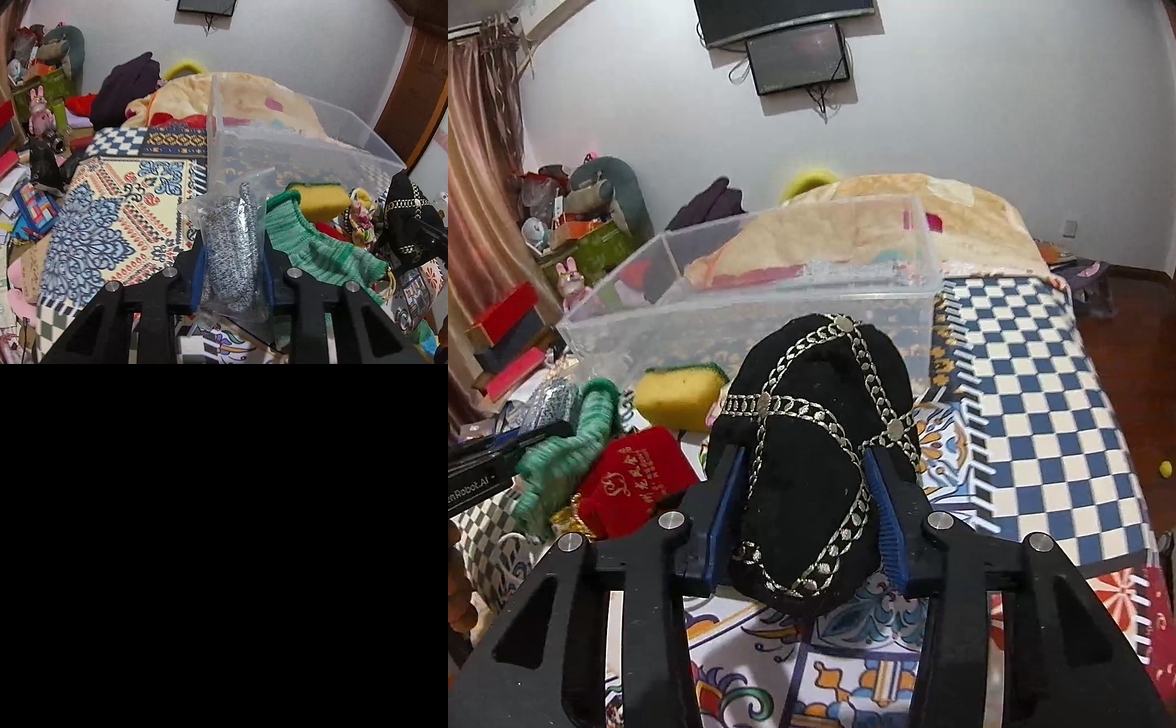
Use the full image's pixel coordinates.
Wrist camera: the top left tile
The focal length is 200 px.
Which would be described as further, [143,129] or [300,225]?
[143,129]

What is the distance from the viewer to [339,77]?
1.436 m

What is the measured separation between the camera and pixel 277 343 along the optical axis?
88 millimetres

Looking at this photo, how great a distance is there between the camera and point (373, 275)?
0.074 metres

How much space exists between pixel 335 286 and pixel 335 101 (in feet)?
6.851

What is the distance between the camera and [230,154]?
14.7 cm

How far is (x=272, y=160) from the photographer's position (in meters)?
0.155

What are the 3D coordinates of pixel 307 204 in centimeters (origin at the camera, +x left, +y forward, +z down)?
(-7.2, 15.9, 1.9)

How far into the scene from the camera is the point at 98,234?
0.455 ft

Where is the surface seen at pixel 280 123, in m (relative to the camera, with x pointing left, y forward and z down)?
(-0.090, 0.297, -0.095)

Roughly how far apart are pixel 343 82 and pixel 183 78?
1.632m

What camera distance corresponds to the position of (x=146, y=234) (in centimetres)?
14.8

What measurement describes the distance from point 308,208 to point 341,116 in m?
0.238

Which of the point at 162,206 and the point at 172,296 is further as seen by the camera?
the point at 162,206

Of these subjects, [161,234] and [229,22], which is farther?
[229,22]

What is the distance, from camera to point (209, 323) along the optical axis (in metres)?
0.105

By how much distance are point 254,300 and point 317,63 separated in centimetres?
186.1
